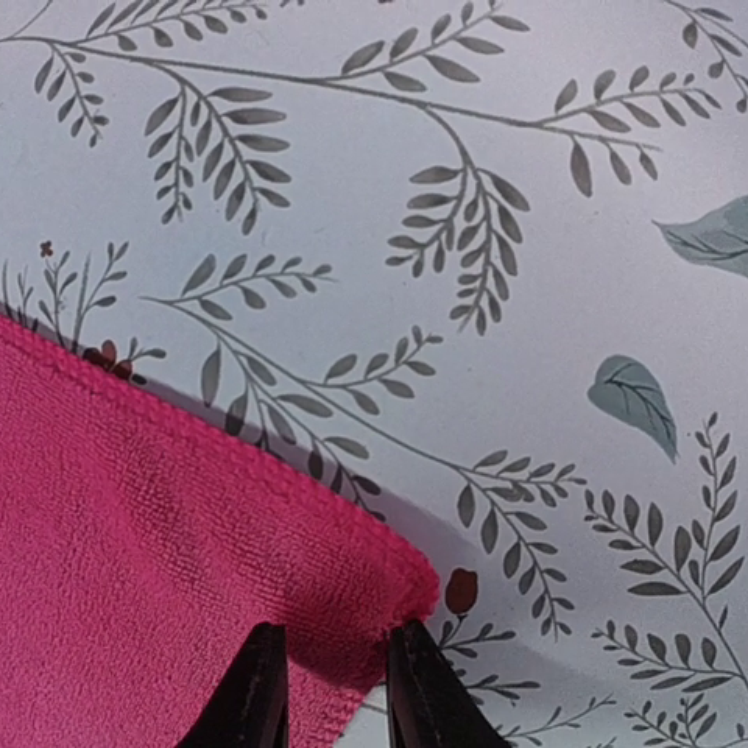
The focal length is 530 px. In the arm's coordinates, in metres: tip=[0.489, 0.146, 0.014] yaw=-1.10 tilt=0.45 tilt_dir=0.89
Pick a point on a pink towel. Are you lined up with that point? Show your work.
Pink towel: at (58, 553)
Spot straight below the gripper: (340, 632)
Gap right in the image ≈ -0.068 m
Gap up in the image ≈ 0.010 m
Image right, in the arm's axes = (cos(yaw), sin(yaw)) = (cos(-1.10), sin(-1.10)) = (0.454, -0.891)
Image up, in the arm's axes = (-sin(yaw), cos(yaw)) = (0.891, 0.454)
Move = gap right * image right + gap up * image up = -0.068 * (0.454, -0.891) + 0.010 * (0.891, 0.454) = (-0.022, 0.065) m
Target = tip + move = (0.489, 0.146) + (-0.022, 0.065) = (0.467, 0.211) m
Length of the move = sqrt((-0.022)^2 + 0.065^2) = 0.069 m
Lined up (within 0.02 m)? 0.069 >= 0.02, so no
